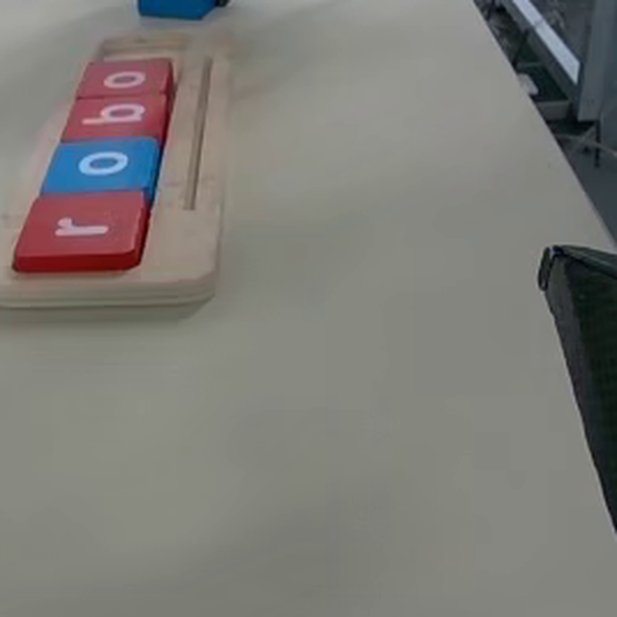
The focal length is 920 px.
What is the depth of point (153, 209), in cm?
24.1
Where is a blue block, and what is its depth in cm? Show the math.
Position in the image: (123, 162)
Edges: (51, 162), (157, 171)
Size in pixels = sqrt((157 - 51)^2 + (171 - 162)^2) = 106 px
Real size: about 3.1 cm
Distance = focal length * real size / size in pixels = 920 * 3.1 / 106 = 26.9 cm
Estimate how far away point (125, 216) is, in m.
0.231
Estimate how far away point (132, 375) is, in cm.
19.9
